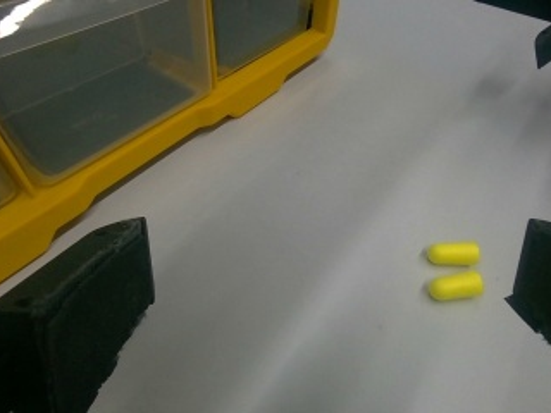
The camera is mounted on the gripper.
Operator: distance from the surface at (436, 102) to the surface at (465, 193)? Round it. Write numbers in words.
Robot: ten centimetres
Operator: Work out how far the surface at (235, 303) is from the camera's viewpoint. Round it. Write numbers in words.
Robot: eighteen centimetres
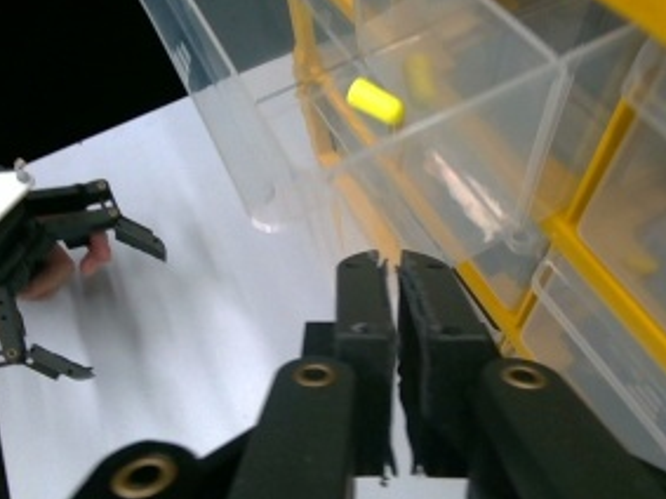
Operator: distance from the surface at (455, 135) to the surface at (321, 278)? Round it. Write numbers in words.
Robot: thirty-two centimetres
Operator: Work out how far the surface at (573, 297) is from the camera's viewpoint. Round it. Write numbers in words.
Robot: nineteen centimetres
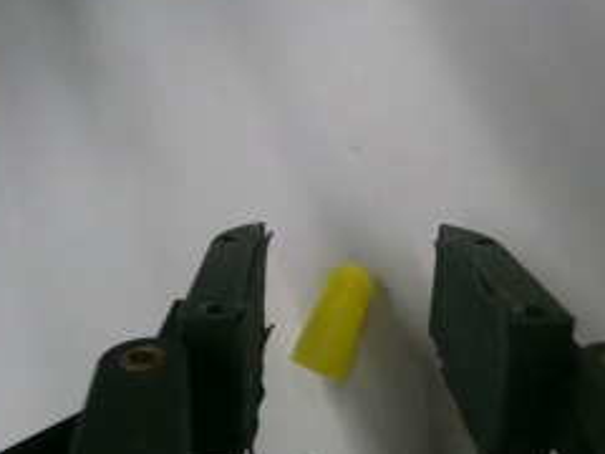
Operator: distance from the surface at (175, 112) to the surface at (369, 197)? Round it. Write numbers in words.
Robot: six centimetres
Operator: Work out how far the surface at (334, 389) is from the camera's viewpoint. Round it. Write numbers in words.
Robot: twelve centimetres
